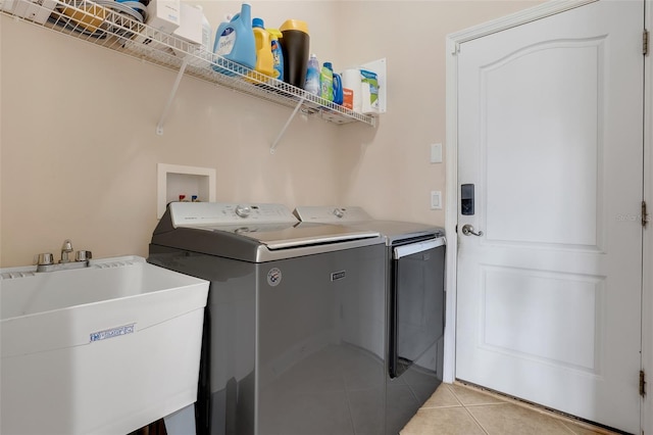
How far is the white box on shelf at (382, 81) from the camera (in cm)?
232.2
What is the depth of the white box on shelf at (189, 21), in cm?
119.6
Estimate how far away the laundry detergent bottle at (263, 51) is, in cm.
151.2
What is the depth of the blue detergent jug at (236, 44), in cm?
138.5
